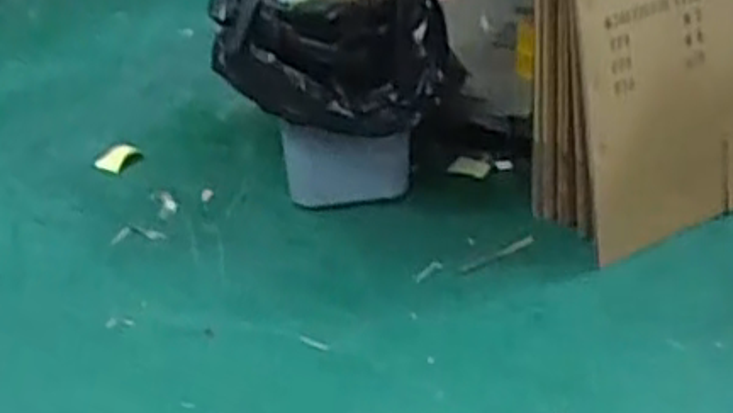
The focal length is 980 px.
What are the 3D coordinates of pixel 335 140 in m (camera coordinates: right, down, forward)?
(-0.050, -0.106, 1.570)

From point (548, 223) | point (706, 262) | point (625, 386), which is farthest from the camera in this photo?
point (548, 223)

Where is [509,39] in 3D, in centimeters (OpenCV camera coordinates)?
(25.6, -29.7, 176.5)

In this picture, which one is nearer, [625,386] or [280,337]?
[625,386]

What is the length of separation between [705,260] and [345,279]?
0.528m

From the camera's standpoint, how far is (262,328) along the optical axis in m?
1.446

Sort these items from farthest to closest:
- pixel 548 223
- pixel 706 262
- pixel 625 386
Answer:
pixel 548 223 > pixel 706 262 > pixel 625 386

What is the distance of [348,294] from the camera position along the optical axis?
1498 millimetres

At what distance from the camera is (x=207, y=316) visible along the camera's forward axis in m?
1.481

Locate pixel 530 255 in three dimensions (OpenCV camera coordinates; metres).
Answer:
(0.250, 0.075, 1.515)

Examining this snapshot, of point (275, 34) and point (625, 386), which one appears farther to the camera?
point (275, 34)

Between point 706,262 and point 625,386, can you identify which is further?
point 706,262

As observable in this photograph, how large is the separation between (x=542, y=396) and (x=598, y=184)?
1.280 ft

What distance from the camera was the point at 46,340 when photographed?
1450 mm

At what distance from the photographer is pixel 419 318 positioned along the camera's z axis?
143.2 cm

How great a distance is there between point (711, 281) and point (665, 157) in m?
0.240

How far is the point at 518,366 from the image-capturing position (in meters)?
1.316

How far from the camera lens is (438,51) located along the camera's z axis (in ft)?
5.246

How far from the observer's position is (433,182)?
170.8 centimetres

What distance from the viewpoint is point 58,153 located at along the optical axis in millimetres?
1867

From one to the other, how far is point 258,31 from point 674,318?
762 mm

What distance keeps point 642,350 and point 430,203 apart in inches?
19.25

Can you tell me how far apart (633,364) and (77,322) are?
80.8 cm
